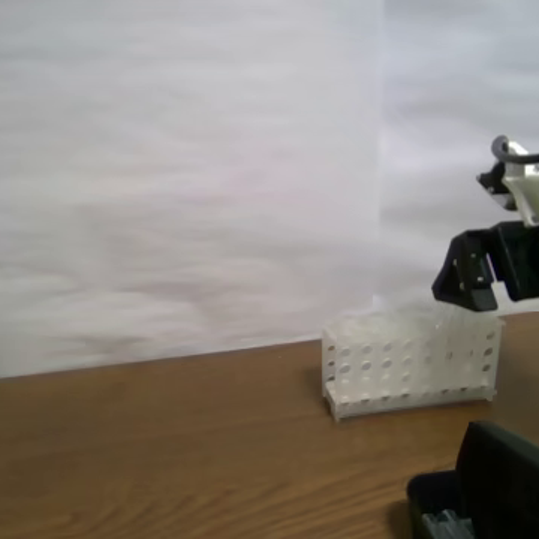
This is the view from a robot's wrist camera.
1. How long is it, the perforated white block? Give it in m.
0.19 m
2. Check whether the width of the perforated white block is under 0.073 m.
Nope
